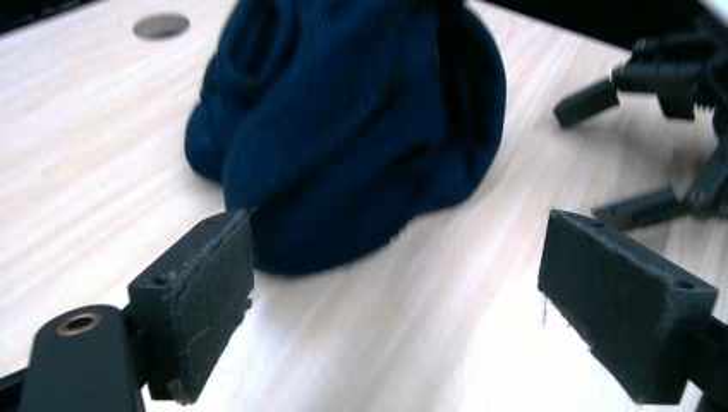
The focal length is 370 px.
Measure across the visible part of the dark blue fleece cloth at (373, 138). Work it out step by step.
Real span ≈ 19.6 cm
Edges: (186, 138), (498, 138)
Span in pixels = 498 − 186 = 312 px
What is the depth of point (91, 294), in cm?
18.8
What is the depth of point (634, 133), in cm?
29.2
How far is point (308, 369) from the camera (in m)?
0.174
